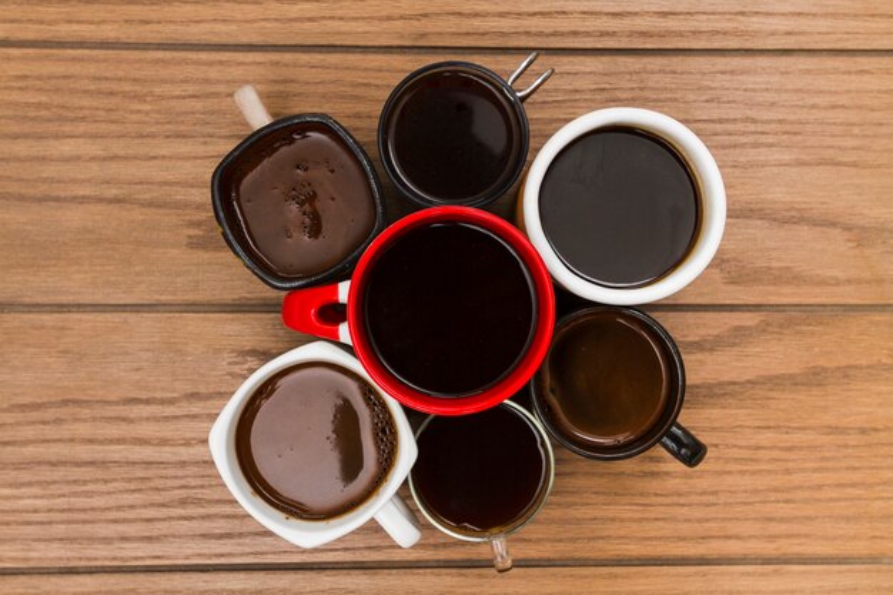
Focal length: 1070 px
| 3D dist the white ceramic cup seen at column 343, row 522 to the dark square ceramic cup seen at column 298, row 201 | 144 millimeters. |
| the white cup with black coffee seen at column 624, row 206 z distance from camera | 464 millimeters. |
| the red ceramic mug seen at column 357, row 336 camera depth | 431 millimeters. |
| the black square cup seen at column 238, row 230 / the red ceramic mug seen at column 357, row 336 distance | 85 millimeters. |
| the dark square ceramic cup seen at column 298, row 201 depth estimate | 480 millimeters. |
